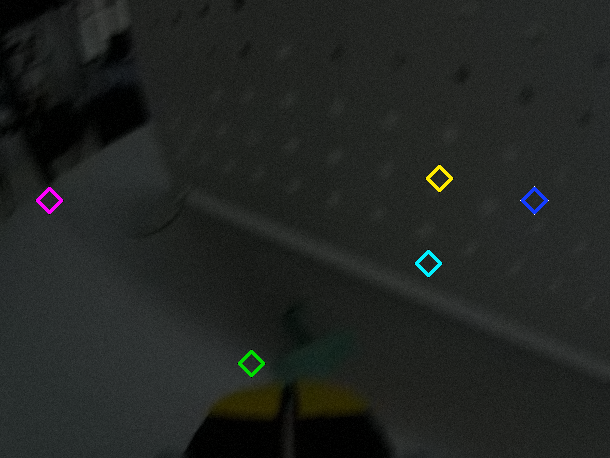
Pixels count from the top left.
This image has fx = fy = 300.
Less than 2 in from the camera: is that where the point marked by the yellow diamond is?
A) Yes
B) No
B
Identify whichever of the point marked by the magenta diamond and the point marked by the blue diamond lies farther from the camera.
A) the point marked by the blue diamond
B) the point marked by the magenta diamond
B
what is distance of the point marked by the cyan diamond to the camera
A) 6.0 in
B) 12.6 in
A
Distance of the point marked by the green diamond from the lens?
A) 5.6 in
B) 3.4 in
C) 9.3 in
A
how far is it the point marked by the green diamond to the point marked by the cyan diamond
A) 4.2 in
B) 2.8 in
A
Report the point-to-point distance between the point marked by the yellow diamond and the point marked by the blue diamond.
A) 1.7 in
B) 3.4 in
A
